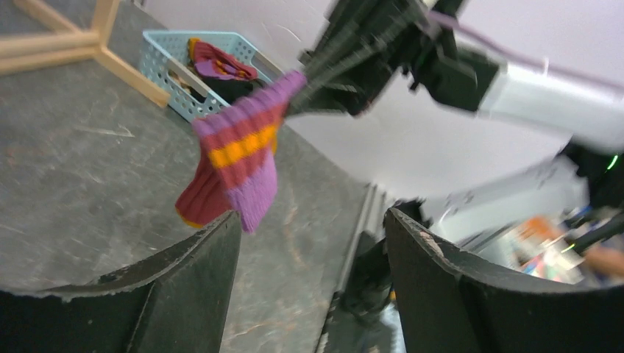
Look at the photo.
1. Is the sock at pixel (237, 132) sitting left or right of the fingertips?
left
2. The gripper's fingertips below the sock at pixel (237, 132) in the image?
yes
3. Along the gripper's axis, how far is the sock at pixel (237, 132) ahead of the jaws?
roughly 5.9 cm
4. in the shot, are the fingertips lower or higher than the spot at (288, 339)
higher
